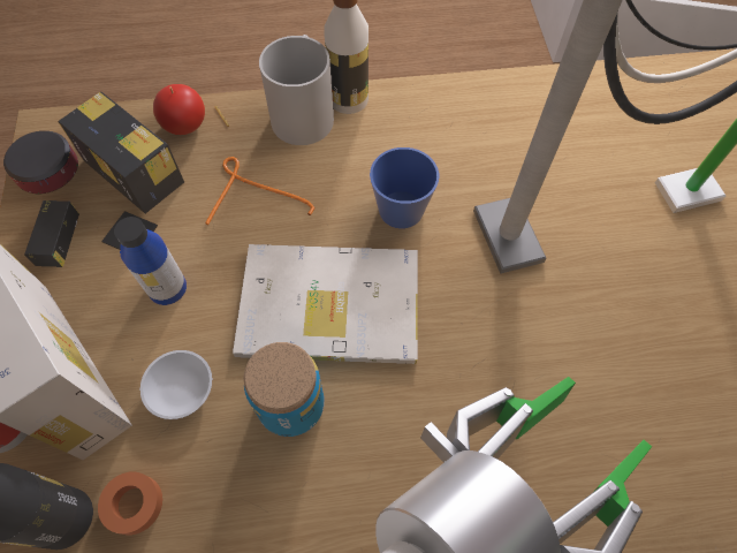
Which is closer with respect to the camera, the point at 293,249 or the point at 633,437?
the point at 633,437

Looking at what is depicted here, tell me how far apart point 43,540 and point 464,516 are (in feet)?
1.517

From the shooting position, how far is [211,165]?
83.3cm

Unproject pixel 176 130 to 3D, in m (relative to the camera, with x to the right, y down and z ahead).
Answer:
(-0.261, -0.198, 0.824)

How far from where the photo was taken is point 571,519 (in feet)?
1.018

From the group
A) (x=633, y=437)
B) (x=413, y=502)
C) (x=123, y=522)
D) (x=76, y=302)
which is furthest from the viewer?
(x=76, y=302)

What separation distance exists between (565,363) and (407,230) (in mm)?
254

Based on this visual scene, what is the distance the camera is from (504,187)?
818 mm

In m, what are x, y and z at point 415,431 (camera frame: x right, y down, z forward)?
(0.051, 0.170, 0.666)

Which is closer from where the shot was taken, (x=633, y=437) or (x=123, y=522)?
(x=123, y=522)

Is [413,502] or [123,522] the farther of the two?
[123,522]

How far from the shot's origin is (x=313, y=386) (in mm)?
590

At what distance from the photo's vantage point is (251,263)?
0.748 m

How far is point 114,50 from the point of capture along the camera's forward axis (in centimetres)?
225.2

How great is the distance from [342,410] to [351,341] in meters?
0.079

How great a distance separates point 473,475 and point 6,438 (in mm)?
553

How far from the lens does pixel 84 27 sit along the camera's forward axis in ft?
7.571

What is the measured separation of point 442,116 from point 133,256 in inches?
18.69

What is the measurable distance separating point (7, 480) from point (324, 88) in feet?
1.814

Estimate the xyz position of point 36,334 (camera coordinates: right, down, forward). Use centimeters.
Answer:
(-28.8, 5.0, 52.6)

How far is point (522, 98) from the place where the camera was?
0.891 m

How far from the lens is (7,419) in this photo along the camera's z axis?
50.7cm

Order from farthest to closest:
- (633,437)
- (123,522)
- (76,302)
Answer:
(76,302) > (633,437) > (123,522)
